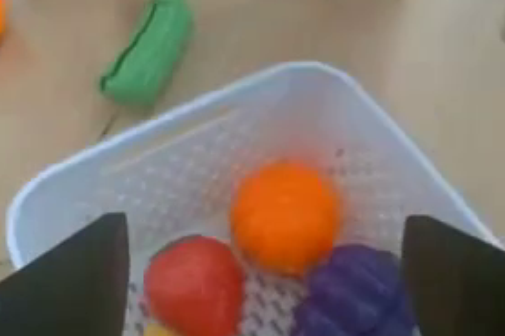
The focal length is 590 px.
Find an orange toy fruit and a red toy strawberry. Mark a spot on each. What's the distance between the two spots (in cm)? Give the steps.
Orange toy fruit: pixel (284, 211), depth ≈ 26.1 cm
Red toy strawberry: pixel (195, 280), depth ≈ 24.3 cm
Offset across the image ≈ 4.8 cm
Depth offset = 26.1 − 24.3 = 1.8 cm
Straight-line distance = √(offset across the image² + depth offset²) = √(4.8² + 1.8²) = 5.1 cm
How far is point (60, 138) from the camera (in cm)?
33.7
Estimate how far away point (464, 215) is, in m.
0.208
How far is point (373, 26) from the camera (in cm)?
37.4
